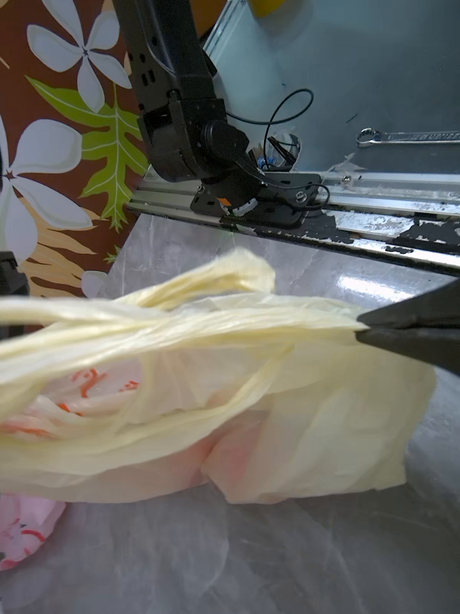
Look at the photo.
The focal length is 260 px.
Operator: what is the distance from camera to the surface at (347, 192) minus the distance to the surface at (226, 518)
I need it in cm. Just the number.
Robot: 6.2
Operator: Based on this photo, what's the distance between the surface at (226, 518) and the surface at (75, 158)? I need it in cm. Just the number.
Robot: 61.2
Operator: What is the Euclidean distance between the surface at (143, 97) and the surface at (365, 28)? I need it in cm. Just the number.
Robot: 33.1
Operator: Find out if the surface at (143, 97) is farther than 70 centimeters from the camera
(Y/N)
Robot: N
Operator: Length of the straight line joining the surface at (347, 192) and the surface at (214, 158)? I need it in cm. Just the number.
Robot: 14.7
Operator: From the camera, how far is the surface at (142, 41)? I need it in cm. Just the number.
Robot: 25.1
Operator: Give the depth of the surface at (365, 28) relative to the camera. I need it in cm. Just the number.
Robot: 39.4
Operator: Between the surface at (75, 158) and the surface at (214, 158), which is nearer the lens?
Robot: surface at (214, 158)
